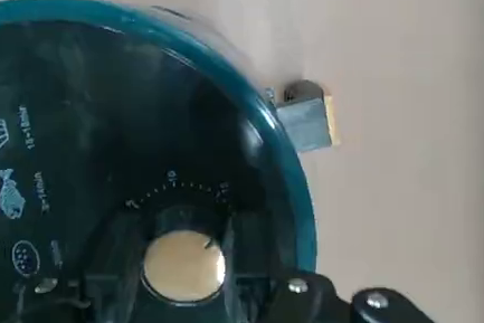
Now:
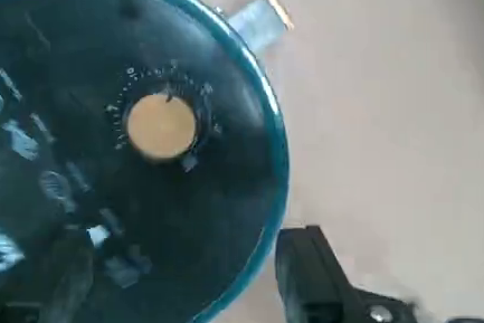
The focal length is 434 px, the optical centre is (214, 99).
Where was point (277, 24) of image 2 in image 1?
[325, 134]
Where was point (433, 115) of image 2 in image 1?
[418, 266]
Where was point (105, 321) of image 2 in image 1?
out of view
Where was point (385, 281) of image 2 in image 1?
out of view
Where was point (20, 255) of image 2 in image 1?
out of view
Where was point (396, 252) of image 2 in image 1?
out of view
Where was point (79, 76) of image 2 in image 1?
[109, 154]
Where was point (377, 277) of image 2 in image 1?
out of view
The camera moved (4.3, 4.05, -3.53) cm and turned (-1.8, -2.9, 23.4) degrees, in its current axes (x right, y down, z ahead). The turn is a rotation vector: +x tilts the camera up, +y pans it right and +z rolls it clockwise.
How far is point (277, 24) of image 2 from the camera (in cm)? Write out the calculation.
In image 1: (325, 134)
Lens distortion: small
Corrected for the turn = (325, 134) rotated by (1.8, 2.9, -23.4) degrees = (350, 69)
Disparity in x = 350 − 277 = 73 px
Pixels from centre = 350 − 214 = 136 px
Depth = (focal length × move right − pixels from centre × move ahead) / disparity = (434 × 4.3 − 136 × (-3.53)) / 73 = (1866.2 − (-480.08)) / 73 = 2346.28 / 73 = 32.1 cm
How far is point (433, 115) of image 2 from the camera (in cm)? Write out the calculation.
In image 1: (418, 266)
Lens distortion: small
Corrected for the turn = (418, 266) rotated by (1.8, 2.9, -23.4) degrees = (492, 155)
Disparity in x = 492 − 433 = 59 px
Pixels from centre = 492 − 214 = 278 px
Depth = (focal length × move right − pixels from centre × move ahead) / disparity = (434 × 4.3 − 278 × (-3.53)) / 59 = (1866.2 − (-981.34)) / 59 = 2847.54 / 59 = 48.3 cm
